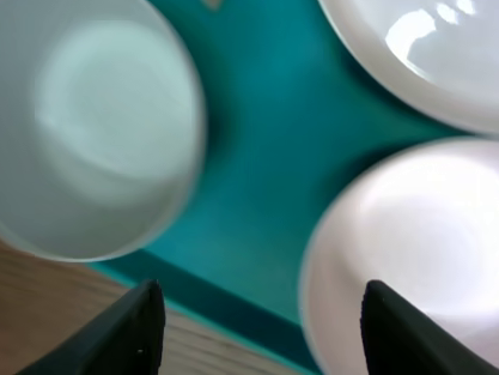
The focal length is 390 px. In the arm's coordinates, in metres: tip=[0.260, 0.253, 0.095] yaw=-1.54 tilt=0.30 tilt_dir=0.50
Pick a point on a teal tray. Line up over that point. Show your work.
Teal tray: pixel (308, 121)
Spot straight below the gripper: (290, 195)
Gap right in the picture ≈ 0.007 m
Gap up in the picture ≈ 0.038 m
Picture right, in the arm's axes = (cos(yaw), sin(yaw)) = (cos(-1.54), sin(-1.54)) = (0.031, -1.000)
Picture up, in the arm's axes = (-sin(yaw), cos(yaw)) = (1.000, 0.031)
Move = gap right * picture right + gap up * picture up = 0.007 * (0.031, -1.000) + 0.038 * (1.000, 0.031) = (0.038, -0.006) m
New position = tip + move = (0.260, 0.253) + (0.038, -0.006) = (0.298, 0.247) m
Distance to move = sqrt(0.038^2 + (-0.006)^2) = 0.038 m
Lined up to begin with (within 0.02 m)? 0.038 >= 0.02, so no
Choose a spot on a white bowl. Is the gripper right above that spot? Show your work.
White bowl: pixel (475, 221)
Spot straight below the gripper: (290, 195)
Gap right in the picture ≈ 0.081 m
Gap up in the picture ≈ -0.003 m
Picture right, in the arm's axes = (cos(yaw), sin(yaw)) = (cos(-1.54), sin(-1.54)) = (0.031, -1.000)
Picture up, in the arm's axes = (-sin(yaw), cos(yaw)) = (1.000, 0.031)
Move = gap right * picture right + gap up * picture up = 0.081 * (0.031, -1.000) + (-0.003) * (1.000, 0.031) = (0.000, -0.081) m
New position = tip + move = (0.260, 0.253) + (0.000, -0.081) = (0.260, 0.172) m
Distance to move = sqrt(0.000^2 + (-0.081)^2) = 0.081 m
Lined up (within 0.02 m)? 0.081 >= 0.02, so no
